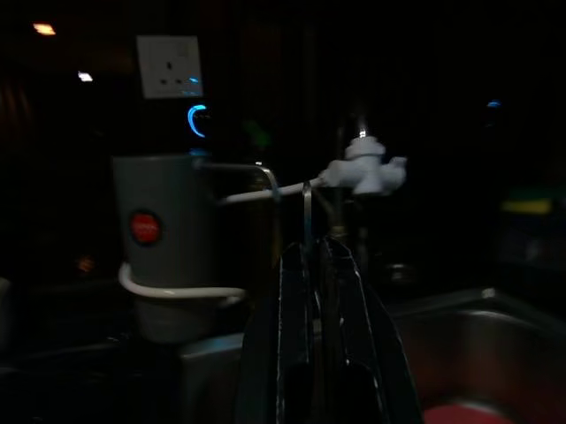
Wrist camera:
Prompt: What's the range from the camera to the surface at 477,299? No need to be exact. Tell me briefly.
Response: Somewhere near 59 centimetres.

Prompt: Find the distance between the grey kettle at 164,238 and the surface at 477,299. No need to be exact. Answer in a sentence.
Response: It's about 50 centimetres.

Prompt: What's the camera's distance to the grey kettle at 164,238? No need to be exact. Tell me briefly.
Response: Somewhere near 42 centimetres.

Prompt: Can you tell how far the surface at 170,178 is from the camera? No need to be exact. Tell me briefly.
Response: Depth: 41 centimetres.

